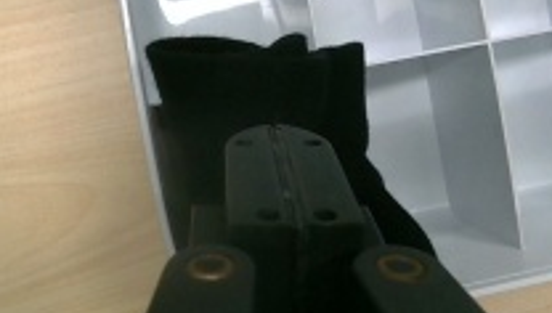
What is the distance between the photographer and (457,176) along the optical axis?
255mm

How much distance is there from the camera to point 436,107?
0.259 meters

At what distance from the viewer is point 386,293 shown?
0.226 ft

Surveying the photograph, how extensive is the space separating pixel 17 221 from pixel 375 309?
8.20 inches

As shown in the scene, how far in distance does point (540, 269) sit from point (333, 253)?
0.144m

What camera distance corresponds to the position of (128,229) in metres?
0.247

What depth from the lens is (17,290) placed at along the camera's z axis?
0.783 ft

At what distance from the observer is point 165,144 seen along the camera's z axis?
0.172 meters

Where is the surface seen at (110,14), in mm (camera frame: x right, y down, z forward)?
(-70, -60, 237)

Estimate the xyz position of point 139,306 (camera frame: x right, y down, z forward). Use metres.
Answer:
(-0.061, 0.066, 0.252)

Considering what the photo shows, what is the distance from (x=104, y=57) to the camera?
0.238 metres

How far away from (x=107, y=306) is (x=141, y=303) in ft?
0.049

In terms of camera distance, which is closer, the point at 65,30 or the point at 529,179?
the point at 65,30

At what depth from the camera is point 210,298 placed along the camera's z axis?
65 millimetres

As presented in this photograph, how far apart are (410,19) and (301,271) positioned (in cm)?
20.2

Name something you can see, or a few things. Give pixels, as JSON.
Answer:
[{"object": "black cloth", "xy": [261, 104]}]

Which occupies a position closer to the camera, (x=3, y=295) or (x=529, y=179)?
(x=3, y=295)
